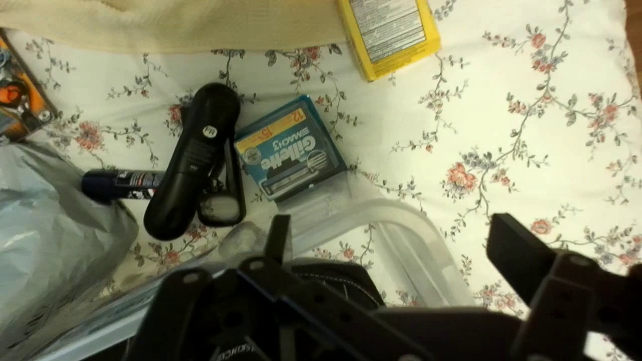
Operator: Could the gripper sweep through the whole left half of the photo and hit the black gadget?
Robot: yes
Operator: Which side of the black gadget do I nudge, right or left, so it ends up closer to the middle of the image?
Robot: left
